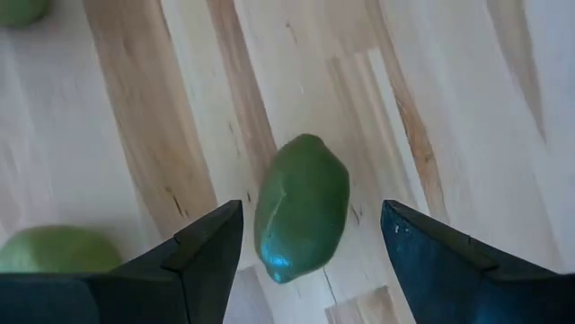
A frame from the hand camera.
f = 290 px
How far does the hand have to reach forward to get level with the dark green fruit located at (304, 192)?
Roughly 28mm
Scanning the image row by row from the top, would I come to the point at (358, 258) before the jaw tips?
No
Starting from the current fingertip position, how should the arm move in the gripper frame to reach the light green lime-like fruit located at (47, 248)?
Left by 123mm, down by 28mm, forward by 16mm
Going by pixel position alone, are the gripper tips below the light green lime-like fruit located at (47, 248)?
No
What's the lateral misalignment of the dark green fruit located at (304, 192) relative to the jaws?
Left by 3mm
